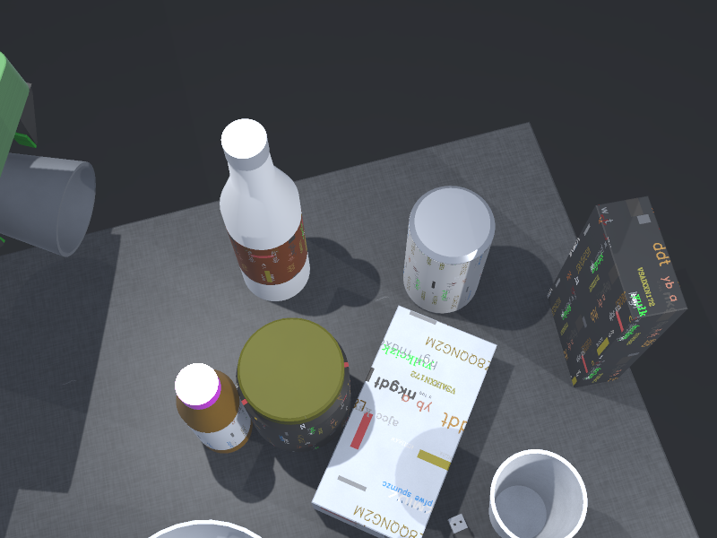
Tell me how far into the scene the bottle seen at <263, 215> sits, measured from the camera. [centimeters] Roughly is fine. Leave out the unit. 65
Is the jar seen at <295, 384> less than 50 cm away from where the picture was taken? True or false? false
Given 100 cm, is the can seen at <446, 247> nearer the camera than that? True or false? true
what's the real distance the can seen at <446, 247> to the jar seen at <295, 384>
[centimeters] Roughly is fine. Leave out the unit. 15
